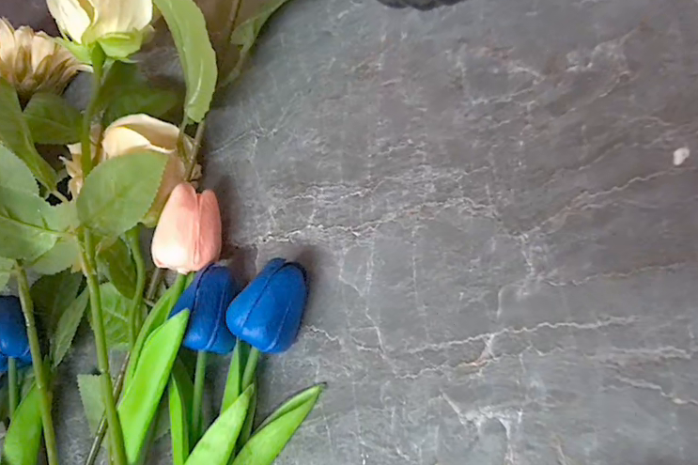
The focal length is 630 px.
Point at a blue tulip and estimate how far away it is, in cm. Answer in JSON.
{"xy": [270, 304], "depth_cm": 30.2}
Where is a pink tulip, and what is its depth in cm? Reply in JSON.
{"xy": [188, 234], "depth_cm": 33.6}
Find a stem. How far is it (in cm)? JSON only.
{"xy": [44, 379], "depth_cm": 36.8}
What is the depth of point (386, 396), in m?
0.292
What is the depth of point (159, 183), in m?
0.352
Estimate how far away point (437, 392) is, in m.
0.281
